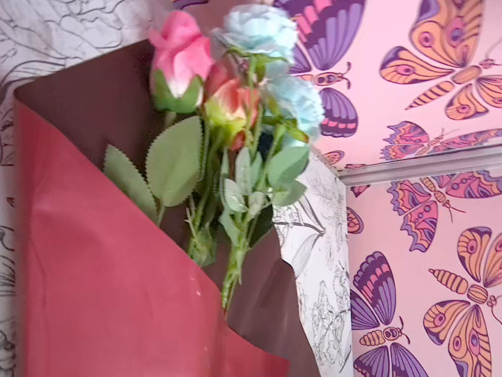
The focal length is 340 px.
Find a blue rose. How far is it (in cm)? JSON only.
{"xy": [258, 30], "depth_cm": 26.2}
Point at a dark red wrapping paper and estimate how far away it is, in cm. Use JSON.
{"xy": [127, 336], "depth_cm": 21.3}
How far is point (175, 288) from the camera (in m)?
0.243
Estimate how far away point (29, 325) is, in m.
0.173
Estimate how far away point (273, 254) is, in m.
0.412
